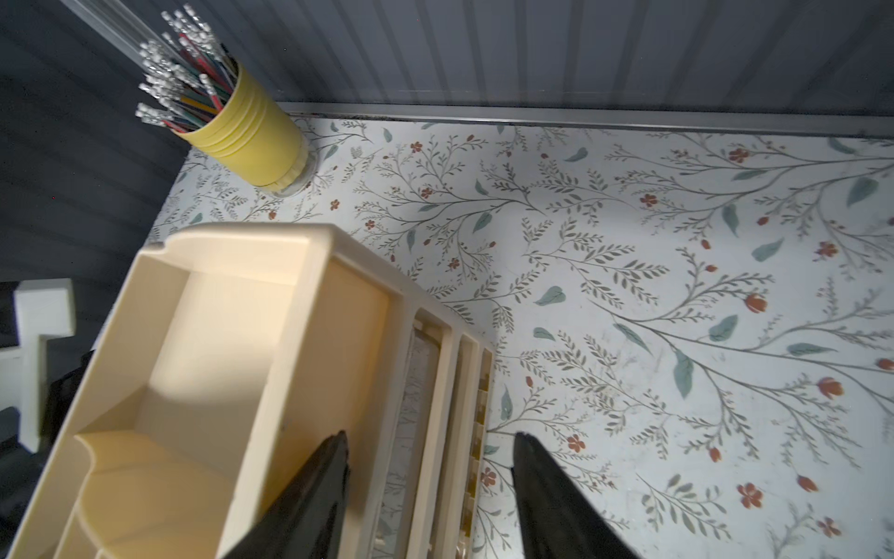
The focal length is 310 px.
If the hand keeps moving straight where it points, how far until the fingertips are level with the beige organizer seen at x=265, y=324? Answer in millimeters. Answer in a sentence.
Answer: Measured along the approach axis, the fingertips are short of the beige organizer seen at x=265, y=324 by 73 millimeters.
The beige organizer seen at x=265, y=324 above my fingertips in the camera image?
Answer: Yes.
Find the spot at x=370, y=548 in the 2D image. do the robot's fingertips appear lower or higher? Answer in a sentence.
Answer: The robot's fingertips are higher in the 2D image.
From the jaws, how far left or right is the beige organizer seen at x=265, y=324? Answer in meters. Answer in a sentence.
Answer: The lateral offset of the beige organizer seen at x=265, y=324 from the gripper fingertips is 0.089 meters left.
